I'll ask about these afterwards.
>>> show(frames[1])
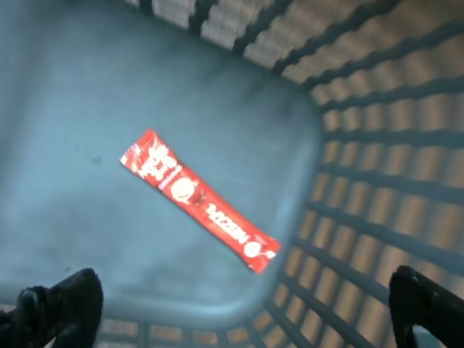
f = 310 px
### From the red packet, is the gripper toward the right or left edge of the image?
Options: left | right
right

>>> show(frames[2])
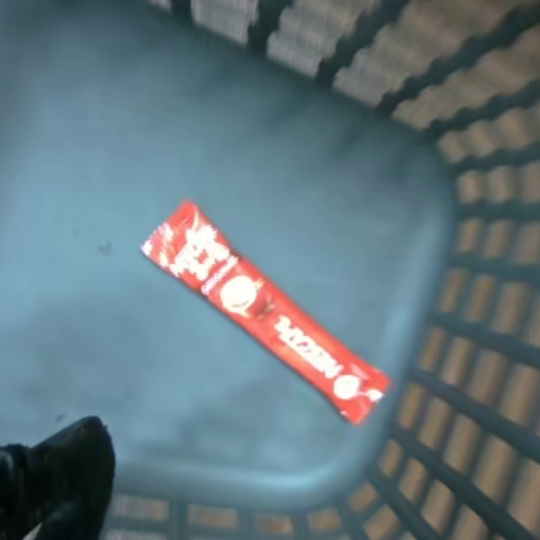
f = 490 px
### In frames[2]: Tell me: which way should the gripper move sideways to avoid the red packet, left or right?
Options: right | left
right

